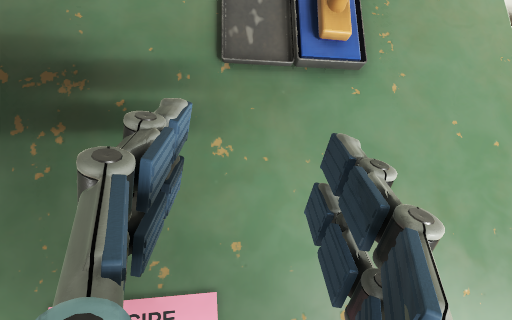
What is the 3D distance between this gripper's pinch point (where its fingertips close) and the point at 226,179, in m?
0.150

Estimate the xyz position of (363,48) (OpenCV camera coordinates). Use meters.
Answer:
(0.108, -0.113, 0.333)

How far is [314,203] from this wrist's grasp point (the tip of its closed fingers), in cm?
3.7

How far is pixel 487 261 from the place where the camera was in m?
0.314

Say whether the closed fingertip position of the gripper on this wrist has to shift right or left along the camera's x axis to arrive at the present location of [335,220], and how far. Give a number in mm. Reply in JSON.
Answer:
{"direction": "right", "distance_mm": 37}

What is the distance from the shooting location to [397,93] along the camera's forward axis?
1.126 feet

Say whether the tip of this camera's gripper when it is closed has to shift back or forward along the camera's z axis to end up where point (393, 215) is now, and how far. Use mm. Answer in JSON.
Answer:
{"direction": "back", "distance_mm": 46}

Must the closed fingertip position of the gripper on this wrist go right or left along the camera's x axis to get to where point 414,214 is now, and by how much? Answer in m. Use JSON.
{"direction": "right", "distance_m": 0.049}

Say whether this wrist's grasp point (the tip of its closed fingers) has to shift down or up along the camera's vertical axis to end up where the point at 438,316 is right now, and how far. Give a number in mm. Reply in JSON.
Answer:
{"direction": "down", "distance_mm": 23}

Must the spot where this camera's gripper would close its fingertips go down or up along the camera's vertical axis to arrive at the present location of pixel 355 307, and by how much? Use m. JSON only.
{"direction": "down", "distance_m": 0.043}

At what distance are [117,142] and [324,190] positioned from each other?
0.204m

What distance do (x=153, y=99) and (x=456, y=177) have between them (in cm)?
30.5

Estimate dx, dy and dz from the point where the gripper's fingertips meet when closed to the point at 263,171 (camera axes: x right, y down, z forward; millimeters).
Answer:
(8, 2, 154)

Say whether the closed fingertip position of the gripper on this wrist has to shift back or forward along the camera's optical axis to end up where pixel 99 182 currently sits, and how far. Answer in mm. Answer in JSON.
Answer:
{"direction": "back", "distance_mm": 66}

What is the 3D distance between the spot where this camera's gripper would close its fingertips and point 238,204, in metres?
0.148

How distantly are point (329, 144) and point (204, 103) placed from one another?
18.0 centimetres

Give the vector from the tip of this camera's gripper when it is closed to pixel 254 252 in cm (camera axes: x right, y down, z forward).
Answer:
(0.0, 7.1, 13.6)

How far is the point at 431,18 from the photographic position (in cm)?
37.3

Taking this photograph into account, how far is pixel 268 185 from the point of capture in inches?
11.83

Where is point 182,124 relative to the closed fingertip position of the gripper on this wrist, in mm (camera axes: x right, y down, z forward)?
(-28, -23, -16)
